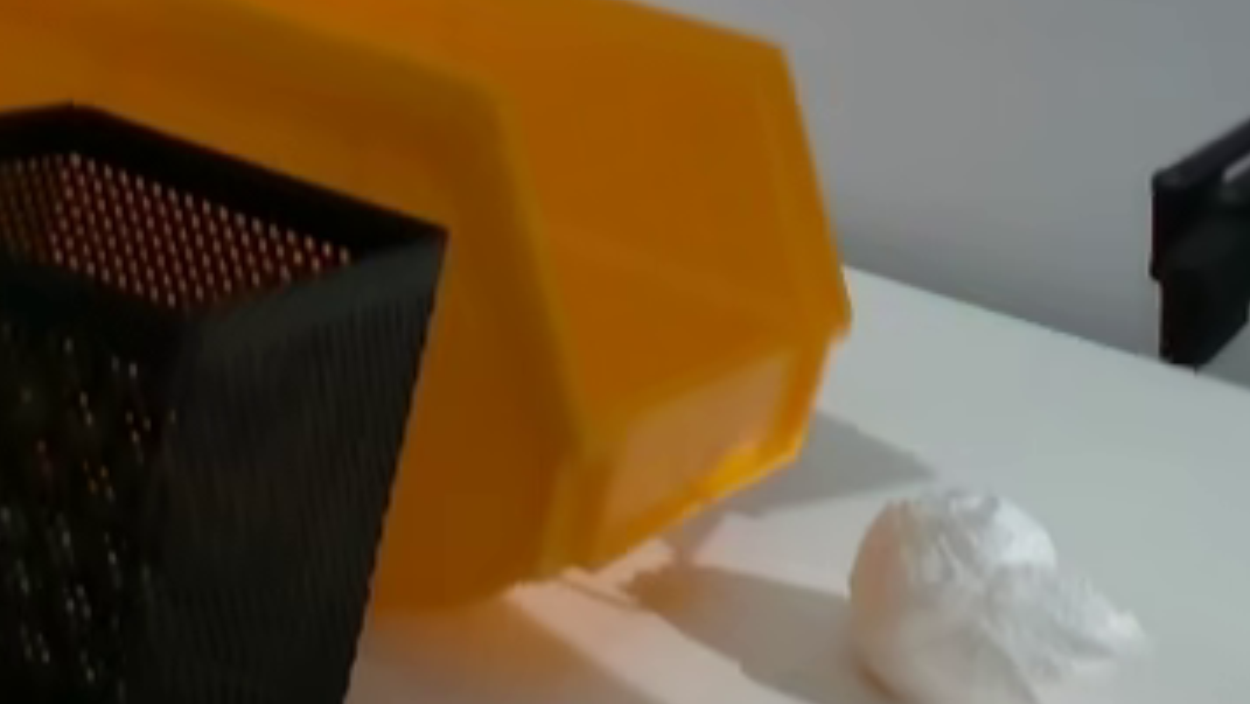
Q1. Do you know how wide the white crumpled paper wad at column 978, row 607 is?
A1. Around 53 mm.

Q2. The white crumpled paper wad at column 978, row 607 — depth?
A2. Around 434 mm.

